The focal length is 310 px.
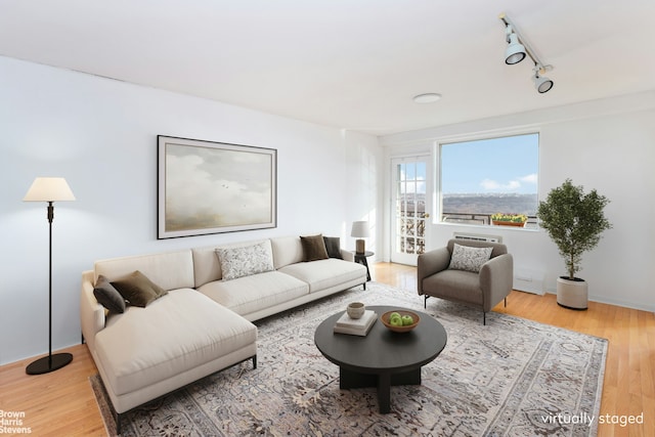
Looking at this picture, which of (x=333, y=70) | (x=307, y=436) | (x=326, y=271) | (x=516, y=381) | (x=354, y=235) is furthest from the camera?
(x=354, y=235)

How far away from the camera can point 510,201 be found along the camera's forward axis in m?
4.91

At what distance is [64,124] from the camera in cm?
276

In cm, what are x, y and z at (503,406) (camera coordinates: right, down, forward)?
(115, 123, 204)

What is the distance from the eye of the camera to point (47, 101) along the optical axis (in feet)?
8.79

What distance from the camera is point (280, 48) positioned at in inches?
94.4

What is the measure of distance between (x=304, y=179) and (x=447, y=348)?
9.91 ft

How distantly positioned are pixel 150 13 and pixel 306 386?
2.68 meters

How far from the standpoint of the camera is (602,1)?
183 cm

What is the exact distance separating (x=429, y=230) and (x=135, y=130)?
4651 millimetres

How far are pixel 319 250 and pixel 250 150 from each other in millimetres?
1633

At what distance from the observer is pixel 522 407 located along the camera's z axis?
2033 millimetres

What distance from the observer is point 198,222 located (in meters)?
3.60

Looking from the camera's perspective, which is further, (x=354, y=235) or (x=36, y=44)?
(x=354, y=235)

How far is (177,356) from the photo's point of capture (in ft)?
6.64

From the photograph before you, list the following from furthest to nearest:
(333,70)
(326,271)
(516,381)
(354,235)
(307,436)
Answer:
(354,235) > (326,271) > (333,70) > (516,381) > (307,436)

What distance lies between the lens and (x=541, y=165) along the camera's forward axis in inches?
173

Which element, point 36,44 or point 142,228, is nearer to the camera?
point 36,44

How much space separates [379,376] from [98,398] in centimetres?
192

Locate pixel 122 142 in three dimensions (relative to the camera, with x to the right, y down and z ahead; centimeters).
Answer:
(-202, -75, 307)

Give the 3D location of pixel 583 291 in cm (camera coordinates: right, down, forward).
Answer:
(304, 86, 370)

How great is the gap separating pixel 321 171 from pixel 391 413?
12.1 feet
